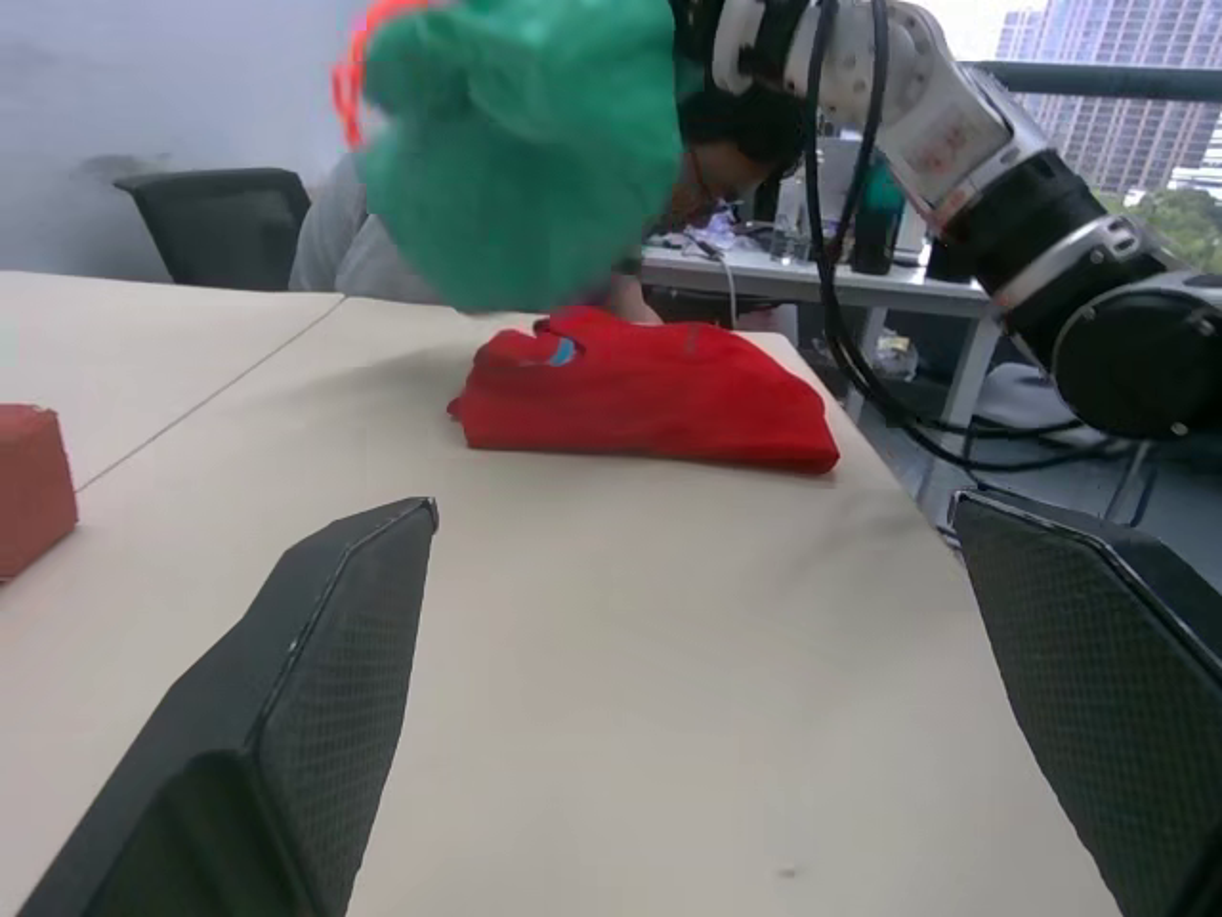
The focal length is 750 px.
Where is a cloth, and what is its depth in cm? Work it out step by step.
Position in the image: (739, 409)
Endpoints: (471, 373), (821, 400)
Size in the image = √((821 - 471)² + (400 - 373)²) = 351 px
Physical size ≈ 21.2 cm
Distance from the camera = focal length · physical size / size in the image = 750 · 21.2 / 351 = 45.3 cm
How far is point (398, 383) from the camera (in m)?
0.508
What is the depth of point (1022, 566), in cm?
8.5
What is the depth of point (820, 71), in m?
0.332
